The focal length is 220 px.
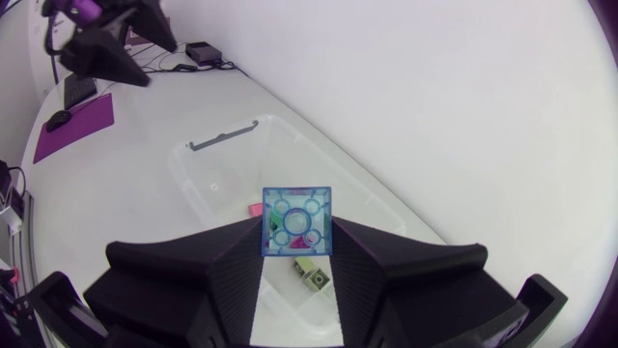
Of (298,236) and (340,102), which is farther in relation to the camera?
(340,102)

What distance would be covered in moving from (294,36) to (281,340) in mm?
771

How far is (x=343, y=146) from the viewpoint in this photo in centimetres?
64.8

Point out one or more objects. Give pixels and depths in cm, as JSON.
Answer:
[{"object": "blue brick", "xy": [296, 221], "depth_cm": 9.8}]

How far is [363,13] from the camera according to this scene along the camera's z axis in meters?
0.44

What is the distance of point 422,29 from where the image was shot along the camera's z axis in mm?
359

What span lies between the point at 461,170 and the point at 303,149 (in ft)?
1.23

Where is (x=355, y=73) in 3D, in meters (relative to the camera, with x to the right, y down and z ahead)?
(0.145, -0.233, 0.530)

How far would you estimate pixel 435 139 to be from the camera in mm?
439

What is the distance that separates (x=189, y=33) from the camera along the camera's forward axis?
3.867ft

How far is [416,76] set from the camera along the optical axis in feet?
1.37

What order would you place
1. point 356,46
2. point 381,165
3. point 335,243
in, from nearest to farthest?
point 335,243 < point 356,46 < point 381,165

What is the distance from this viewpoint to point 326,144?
2.105ft

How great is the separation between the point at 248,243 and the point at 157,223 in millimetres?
374

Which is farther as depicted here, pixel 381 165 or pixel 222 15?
pixel 222 15

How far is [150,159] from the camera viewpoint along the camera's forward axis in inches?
17.12

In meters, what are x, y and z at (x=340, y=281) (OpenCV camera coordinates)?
(0.016, 0.047, 0.078)

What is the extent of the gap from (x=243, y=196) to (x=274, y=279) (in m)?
0.17
